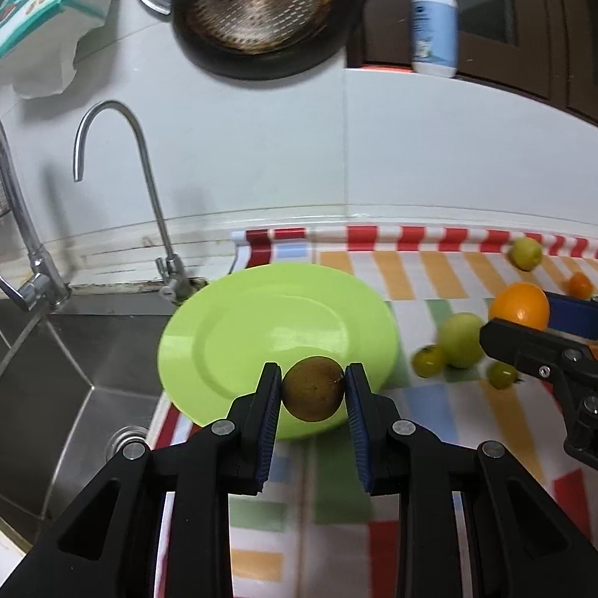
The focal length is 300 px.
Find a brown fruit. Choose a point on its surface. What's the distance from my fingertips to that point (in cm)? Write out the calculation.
Where the fingertips would meet: pixel (311, 373), depth ≈ 13.1 cm
Brown fruit: pixel (311, 394), depth ≈ 10.8 cm
Forward = object depth - fingertip depth = 10.8 - 13.1 = -2.3 cm
Right of the fingertips ≈ 0.0 cm
Down from the fingertips ≈ 0.2 cm
Straight-line distance = √(forward² + right² + down²) = √((-2.3)² + 0.0² + 0.2²) = 2.3 cm
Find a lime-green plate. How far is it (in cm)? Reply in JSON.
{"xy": [276, 312], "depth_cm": 31.0}
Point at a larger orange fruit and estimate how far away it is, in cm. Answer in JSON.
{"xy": [523, 304], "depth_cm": 11.2}
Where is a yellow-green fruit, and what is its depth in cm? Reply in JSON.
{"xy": [526, 251], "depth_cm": 34.2}
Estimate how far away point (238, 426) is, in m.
0.081
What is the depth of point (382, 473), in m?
0.066
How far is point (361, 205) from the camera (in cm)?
39.5
